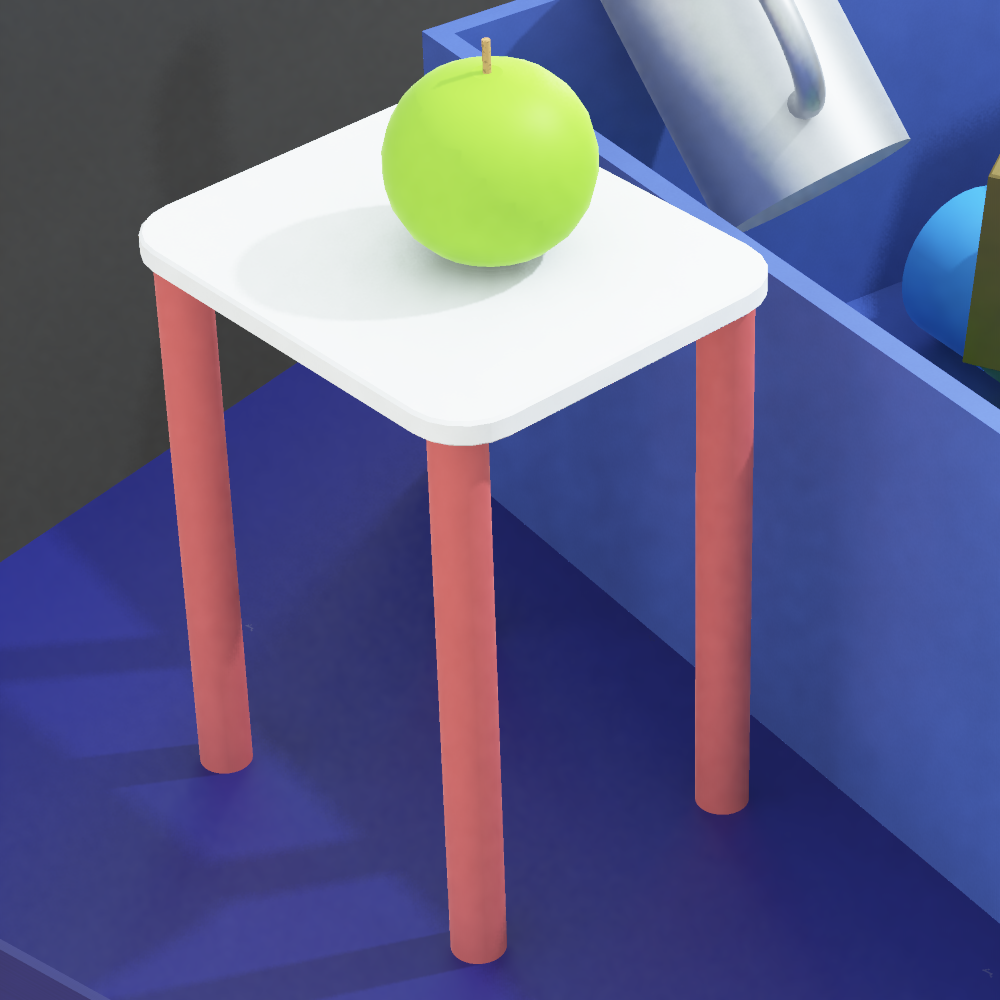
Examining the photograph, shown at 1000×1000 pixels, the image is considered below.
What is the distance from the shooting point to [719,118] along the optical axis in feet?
3.957

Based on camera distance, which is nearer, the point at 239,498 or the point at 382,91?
the point at 239,498

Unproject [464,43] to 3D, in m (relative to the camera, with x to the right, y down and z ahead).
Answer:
(-0.012, -0.151, 1.214)

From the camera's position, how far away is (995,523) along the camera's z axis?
1031mm

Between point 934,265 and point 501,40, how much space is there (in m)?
0.195

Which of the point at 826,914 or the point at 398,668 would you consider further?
the point at 398,668

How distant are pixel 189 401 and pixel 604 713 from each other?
0.621 feet

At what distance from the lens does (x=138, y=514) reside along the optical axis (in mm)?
1293

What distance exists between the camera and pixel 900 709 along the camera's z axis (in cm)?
110.9

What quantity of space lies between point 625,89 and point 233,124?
13.56 inches

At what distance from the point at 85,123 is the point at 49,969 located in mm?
501

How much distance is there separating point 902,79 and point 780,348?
0.282 m

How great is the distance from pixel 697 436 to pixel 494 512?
0.223m

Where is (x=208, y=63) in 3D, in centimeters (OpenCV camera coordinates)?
(-12.3, -18.5, 155.2)

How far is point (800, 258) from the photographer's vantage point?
1364mm

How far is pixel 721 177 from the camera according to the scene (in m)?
1.213

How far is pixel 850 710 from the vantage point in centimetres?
113.4

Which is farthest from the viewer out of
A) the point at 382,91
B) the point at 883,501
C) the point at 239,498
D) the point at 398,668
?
the point at 382,91

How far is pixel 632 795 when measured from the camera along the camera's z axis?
3.796ft

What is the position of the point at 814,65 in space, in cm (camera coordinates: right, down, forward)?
(10.0, -13.9, 117.0)

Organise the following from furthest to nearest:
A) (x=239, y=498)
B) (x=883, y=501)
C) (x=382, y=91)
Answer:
1. (x=382, y=91)
2. (x=239, y=498)
3. (x=883, y=501)

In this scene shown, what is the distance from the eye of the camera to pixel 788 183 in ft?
3.937

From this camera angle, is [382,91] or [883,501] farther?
[382,91]
